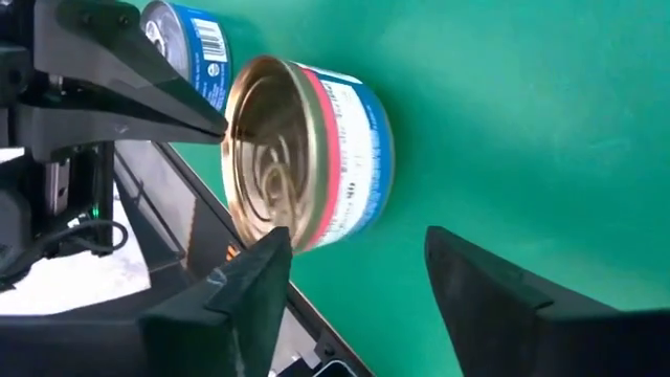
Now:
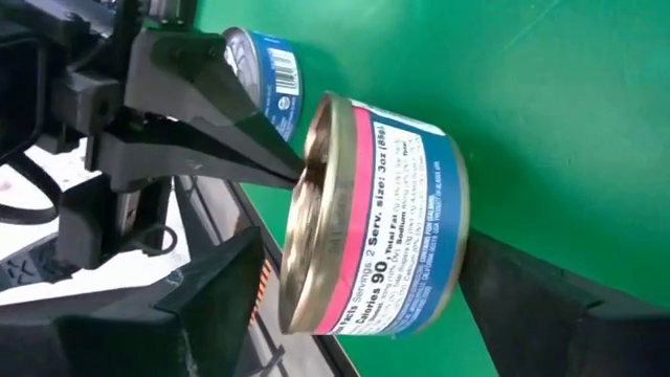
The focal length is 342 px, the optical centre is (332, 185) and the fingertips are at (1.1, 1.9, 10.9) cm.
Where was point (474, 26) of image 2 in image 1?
out of view
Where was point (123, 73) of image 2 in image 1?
[30, 40]
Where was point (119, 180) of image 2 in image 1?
[42, 149]
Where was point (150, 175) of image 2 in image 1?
[75, 144]
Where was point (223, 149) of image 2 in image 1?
[145, 110]
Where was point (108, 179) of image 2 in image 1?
[30, 152]
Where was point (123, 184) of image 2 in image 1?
[46, 154]
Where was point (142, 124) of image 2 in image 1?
[60, 95]
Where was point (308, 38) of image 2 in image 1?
[230, 8]
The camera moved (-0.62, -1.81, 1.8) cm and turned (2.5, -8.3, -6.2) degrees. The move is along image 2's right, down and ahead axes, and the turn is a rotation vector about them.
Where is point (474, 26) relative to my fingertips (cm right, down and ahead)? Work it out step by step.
Same point in image 1: out of view, so can't triangulate
Depth: about 13.4 cm
Right of the camera = (x - centre x) * depth / focal length = (474 - 332) * 13.4 / 342 = 5.6 cm
Down from the camera = (y - centre y) * depth / focal length = (26 - 185) * 13.4 / 342 = -6.2 cm
Offset = (right, down, depth) - fingertips = (5.6, -6.2, 13.4) - (1.1, 1.9, 10.9) = (4.5, -8.1, 2.5) cm
Is that point where the fingertips would close? no
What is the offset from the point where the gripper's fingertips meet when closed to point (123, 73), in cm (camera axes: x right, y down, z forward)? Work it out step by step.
Same point in image 1: (30, 40)
Lens distortion: small
With the camera's turn undone = (30, 40) rotated by (-2.5, 8.3, 6.2) degrees = (127, 45)
Shift in y = 45 - 73 = -28 px
Pixels from centre = 45 - 185 = -140 px
Depth = (focal length * move down - pixels from centre * move ahead) / shift = (342 * (-1.81) - (-140) * 1.8) / (-28) = (-619.02 - (-252)) / (-28) = -367.02 / (-28) = 13.1 cm
Right of the camera = (x - centre x) * depth / focal length = (123 - 332) * 13.1 / 342 = -8.0 cm
Down from the camera = (y - centre y) * depth / focal length = (73 - 185) * 13.1 / 342 = -4.3 cm
Offset = (right, down, depth) - fingertips = (-8.0, -4.3, 13.1) - (1.1, 1.9, 10.9) = (-9.1, -6.2, 2.2) cm
Is that point where the fingertips would close? no
